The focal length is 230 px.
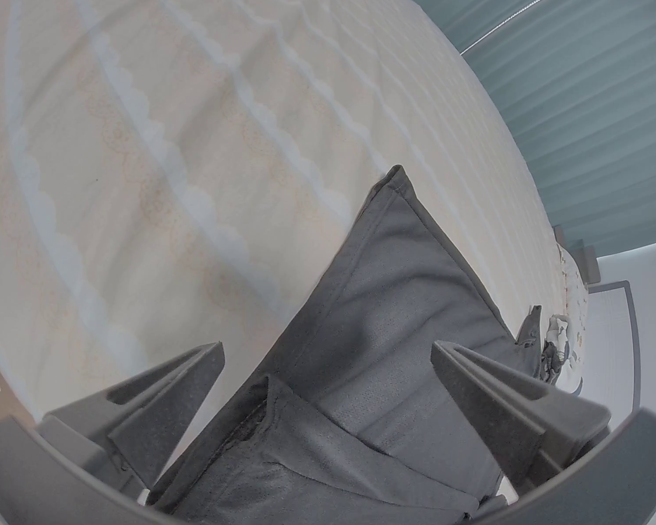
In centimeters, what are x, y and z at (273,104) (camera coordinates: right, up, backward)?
(-4.2, 12.0, -14.6)

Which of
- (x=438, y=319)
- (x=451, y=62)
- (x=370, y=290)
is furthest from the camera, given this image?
(x=451, y=62)

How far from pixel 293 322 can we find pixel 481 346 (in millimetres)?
246

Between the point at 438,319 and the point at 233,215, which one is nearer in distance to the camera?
the point at 233,215

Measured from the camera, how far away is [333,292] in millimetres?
148

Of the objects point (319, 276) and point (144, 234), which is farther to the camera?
point (319, 276)

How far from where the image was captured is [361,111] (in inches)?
7.83

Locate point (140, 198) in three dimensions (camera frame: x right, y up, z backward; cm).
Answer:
(-9.8, 3.1, -9.5)

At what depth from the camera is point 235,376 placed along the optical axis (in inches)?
4.47

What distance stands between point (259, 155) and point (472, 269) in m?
0.27

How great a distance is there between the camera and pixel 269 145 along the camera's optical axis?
0.14m

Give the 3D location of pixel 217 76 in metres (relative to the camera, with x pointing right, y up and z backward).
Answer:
(-0.081, 0.132, -0.121)

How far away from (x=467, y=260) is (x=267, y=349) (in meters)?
0.26

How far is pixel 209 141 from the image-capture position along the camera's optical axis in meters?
0.12

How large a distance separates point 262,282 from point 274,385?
0.06m

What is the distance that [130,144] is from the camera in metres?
0.09

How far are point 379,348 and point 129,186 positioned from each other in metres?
0.19

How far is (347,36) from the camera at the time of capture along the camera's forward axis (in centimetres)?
22.0

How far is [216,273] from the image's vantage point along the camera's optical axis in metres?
0.12

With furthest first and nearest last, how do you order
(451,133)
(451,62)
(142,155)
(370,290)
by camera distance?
(451,62), (451,133), (370,290), (142,155)

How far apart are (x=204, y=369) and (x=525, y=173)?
1.20 meters

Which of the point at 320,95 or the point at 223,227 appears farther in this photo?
the point at 320,95

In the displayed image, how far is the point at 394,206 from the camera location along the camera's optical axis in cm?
19.0
